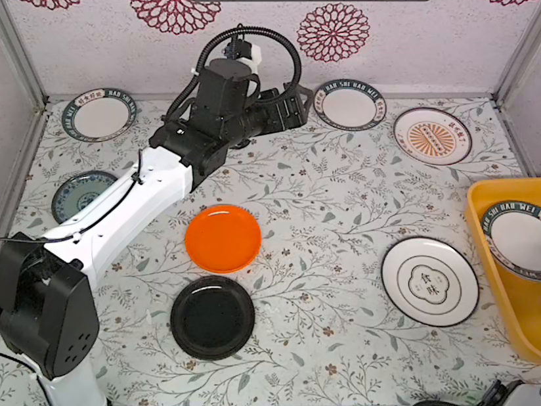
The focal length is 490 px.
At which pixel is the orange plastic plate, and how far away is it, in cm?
(221, 238), 98.9 cm
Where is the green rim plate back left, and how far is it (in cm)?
(92, 115), 120.6 cm
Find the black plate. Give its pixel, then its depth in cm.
(213, 317), 87.6 cm
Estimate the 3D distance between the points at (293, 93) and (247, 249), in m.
0.383
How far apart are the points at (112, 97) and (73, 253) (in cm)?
81.9
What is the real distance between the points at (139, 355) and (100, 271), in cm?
43.0
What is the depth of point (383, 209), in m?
1.032
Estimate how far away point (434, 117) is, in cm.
119.0
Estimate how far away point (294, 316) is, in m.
0.889
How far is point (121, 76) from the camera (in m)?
1.233
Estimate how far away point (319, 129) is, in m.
1.184
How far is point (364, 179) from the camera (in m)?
1.088
